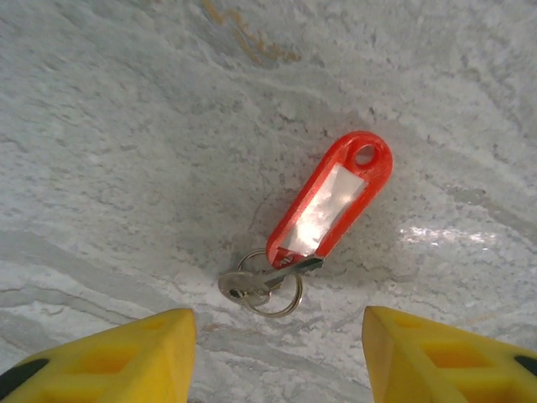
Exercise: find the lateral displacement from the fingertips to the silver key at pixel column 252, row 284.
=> From here, 0.008m left.
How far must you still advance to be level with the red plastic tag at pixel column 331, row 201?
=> Looks like 0.020m.
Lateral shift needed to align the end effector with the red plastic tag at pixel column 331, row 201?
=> From here, 0.016m right.
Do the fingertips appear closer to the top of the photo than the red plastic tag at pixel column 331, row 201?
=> No.
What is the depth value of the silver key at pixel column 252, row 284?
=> The depth is 0.111m.
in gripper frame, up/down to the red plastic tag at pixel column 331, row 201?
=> About 0.029m up.
